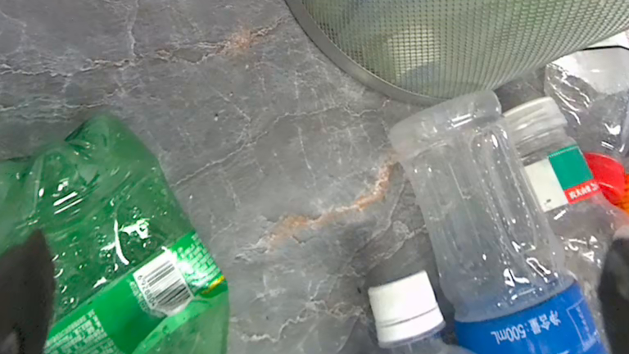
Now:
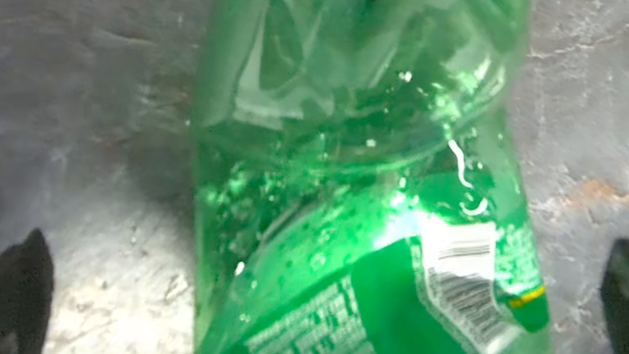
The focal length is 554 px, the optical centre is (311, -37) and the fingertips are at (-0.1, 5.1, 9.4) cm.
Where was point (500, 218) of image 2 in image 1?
[171, 244]
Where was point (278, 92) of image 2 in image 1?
out of view
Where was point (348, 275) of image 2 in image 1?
[92, 310]
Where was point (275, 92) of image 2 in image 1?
out of view
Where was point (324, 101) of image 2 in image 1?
[20, 224]
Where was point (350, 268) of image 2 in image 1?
[92, 306]
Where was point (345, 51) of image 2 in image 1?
[21, 195]
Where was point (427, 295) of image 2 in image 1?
[147, 306]
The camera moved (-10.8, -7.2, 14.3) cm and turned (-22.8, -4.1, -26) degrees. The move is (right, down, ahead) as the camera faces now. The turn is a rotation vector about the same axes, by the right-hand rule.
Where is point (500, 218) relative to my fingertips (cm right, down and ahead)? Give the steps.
Match in image 1: (171, 244)
Lens distortion: small
Without the rotation = (171, 244) rotated by (22.8, 4.1, 26) degrees = (171, -63)
Disparity in x = 171 - 500 = -329 px
Pixels from centre = 171 - 311 = -140 px
Depth = (focal length × move right - pixels from centre × move ahead) / disparity = (554 × (-10.8) - (-140) × 14.3) / (-329) = (-5983.2 - (-2002)) / (-329) = -3981.2 / (-329) = 12.1 cm
Right of the camera ≈ 4.1 cm
Down from the camera ≈ 5.2 cm
Offset = (right, down, depth) - fingertips = (4.1, 5.2, 12.1) - (-0.1, 5.1, 9.4) = (4.2, 0.1, 2.7) cm
Would closing now pinch that exact spot? no
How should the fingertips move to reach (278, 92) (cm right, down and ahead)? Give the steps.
Match in image 1: out of view, so can't triangulate
Depth ≈ 8.6 cm
Right of the camera = (x - centre x) × depth / focal length = (278 - 311) × 8.6 / 554 = -0.5 cm
Down from the camera = (y - centre y) × depth / focal length = (92 - (-37)) × 8.6 / 554 = 2.0 cm
Offset = (right, down, depth) - fingertips = (-0.5, 2.0, 8.6) - (-0.1, 5.1, 9.4) = (-0.4, -3.1, -0.8) cm
Would closing now pinch that exact spot? no
